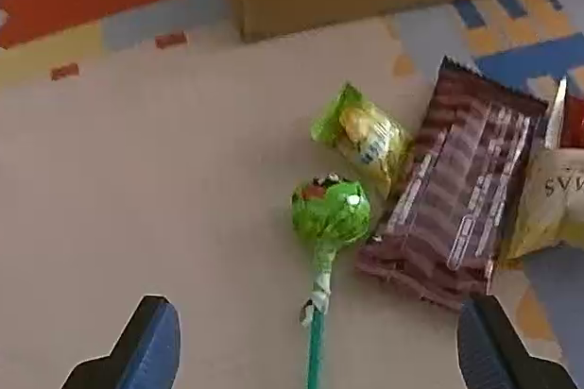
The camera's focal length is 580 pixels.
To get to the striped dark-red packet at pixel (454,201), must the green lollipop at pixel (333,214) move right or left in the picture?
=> right
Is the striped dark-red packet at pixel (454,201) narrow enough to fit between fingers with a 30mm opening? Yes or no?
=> No
